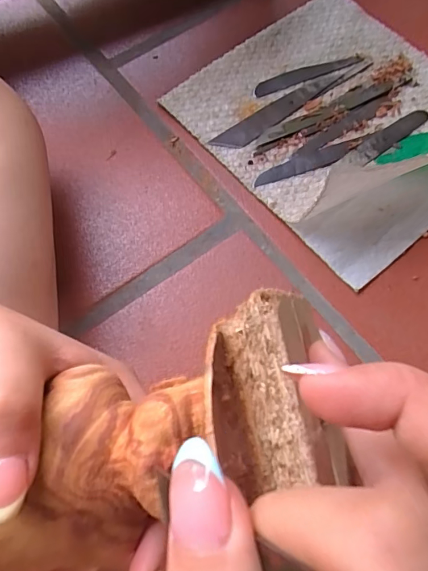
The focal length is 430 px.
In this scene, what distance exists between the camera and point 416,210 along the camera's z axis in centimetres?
43.7

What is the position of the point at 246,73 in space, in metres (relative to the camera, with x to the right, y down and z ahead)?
(0.038, -0.252, 0.508)

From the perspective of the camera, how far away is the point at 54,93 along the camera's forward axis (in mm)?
506

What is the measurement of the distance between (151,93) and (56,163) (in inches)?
5.50

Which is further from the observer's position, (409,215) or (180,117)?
(180,117)

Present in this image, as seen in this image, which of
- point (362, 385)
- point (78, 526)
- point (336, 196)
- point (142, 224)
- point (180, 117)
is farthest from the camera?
point (180, 117)

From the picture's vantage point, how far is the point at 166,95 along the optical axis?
0.491 metres

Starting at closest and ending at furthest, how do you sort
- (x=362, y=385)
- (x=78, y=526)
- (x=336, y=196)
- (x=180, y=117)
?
(x=362, y=385) < (x=78, y=526) < (x=336, y=196) < (x=180, y=117)

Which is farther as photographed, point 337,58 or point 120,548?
point 337,58

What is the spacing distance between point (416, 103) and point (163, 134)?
0.290m

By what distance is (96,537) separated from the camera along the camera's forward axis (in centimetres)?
13.9

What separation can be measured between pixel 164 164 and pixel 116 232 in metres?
0.096

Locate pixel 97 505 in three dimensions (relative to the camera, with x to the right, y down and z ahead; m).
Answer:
(-0.036, 0.068, 0.136)

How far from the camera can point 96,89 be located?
1.676 feet

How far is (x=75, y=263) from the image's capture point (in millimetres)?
418

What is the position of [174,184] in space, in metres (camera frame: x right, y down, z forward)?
(-0.042, -0.106, 0.454)

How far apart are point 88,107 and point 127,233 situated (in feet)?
0.608

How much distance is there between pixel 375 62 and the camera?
1.699ft

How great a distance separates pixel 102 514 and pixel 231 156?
391mm

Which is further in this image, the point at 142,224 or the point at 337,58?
the point at 337,58

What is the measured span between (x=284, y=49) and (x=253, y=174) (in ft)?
0.624

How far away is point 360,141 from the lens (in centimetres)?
47.0

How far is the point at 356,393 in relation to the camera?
97 mm
